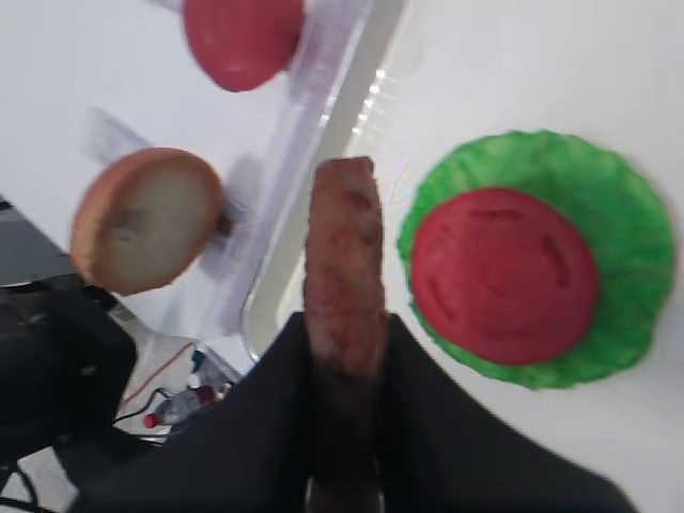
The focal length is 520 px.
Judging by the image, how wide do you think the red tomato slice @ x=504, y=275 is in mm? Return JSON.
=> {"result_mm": 84}
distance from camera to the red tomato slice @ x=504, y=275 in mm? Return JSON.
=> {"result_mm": 235}
